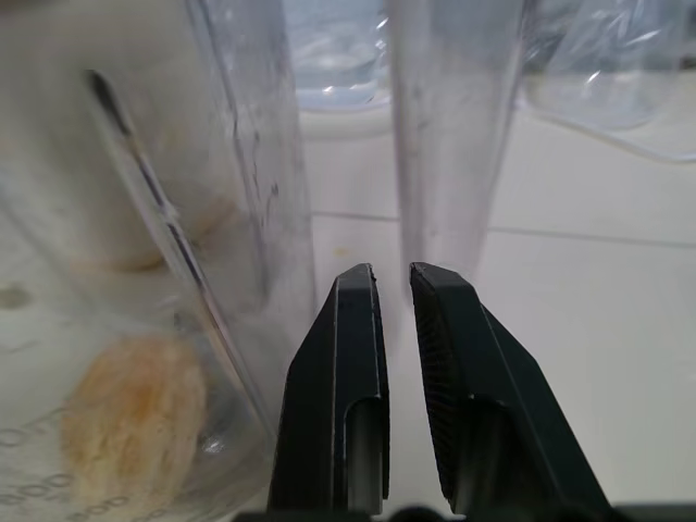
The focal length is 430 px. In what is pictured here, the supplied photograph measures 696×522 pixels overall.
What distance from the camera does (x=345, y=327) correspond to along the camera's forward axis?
0.235 feet

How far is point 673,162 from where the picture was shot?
318mm

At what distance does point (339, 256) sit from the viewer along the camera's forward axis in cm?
24.5

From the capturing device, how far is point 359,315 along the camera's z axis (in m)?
0.07

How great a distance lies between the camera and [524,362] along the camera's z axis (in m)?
0.07

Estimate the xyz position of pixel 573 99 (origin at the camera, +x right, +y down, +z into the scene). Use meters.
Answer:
(0.196, -0.138, 0.368)

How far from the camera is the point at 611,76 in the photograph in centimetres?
36.5

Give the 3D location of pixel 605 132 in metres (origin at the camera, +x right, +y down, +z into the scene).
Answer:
(0.212, -0.105, 0.351)

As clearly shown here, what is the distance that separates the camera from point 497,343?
0.225ft

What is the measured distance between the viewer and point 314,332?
0.07m

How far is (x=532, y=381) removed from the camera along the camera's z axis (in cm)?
6.5
